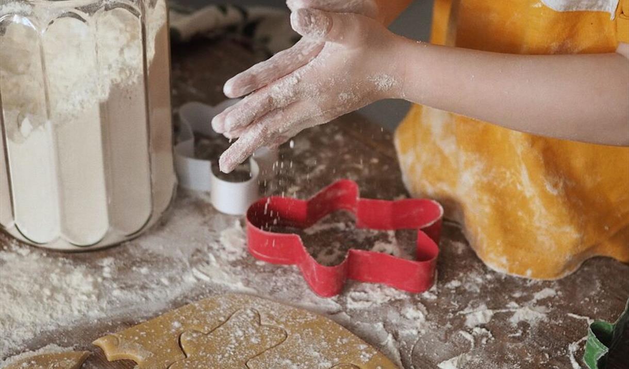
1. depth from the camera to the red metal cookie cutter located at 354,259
I'd estimate 689 mm.
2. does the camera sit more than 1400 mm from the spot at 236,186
No
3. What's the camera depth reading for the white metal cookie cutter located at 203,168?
About 766 mm.
